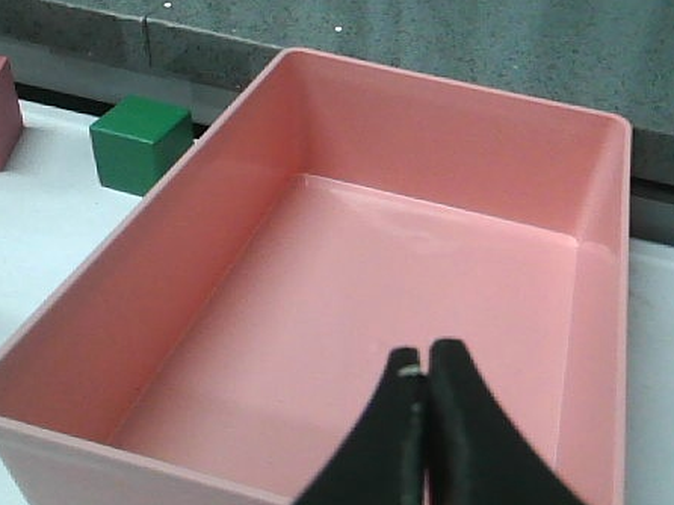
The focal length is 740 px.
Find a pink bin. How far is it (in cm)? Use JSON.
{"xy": [366, 207], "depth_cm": 54.0}
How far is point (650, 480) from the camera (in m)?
0.396
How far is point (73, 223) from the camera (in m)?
0.496
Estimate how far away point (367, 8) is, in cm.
60.6
